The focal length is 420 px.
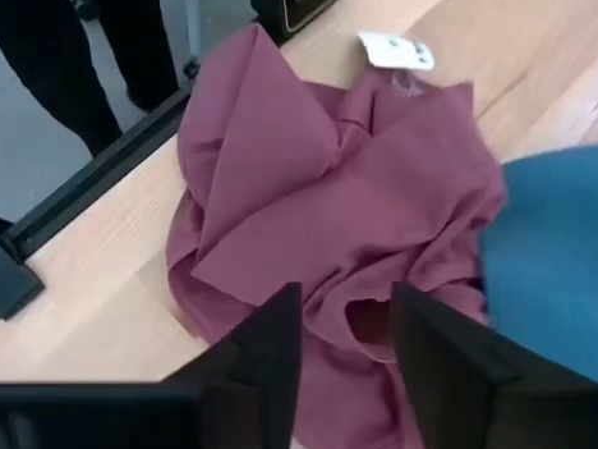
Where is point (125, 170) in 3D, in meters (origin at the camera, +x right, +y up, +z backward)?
(-0.093, 0.029, -0.221)

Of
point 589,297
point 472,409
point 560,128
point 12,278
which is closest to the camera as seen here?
point 472,409

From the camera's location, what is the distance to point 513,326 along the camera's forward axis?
16.5 centimetres

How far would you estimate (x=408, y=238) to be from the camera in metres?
0.170

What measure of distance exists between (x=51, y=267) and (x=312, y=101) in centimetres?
15.3

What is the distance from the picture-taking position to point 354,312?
0.516 feet

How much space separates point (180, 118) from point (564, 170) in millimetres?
195

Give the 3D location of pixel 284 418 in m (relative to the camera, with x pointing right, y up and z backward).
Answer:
(-0.003, -0.035, -0.074)

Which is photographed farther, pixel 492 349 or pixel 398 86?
pixel 398 86

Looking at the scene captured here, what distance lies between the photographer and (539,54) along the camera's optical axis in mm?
247

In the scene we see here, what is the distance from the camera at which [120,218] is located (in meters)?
0.215

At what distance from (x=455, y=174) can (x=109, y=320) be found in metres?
0.175

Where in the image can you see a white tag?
(395, 50)

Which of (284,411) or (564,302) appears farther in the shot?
(564,302)

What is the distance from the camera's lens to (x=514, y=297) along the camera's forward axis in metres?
0.168

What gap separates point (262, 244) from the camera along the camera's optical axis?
0.179m

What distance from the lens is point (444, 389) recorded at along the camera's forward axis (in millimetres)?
72

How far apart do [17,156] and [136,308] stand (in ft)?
2.521
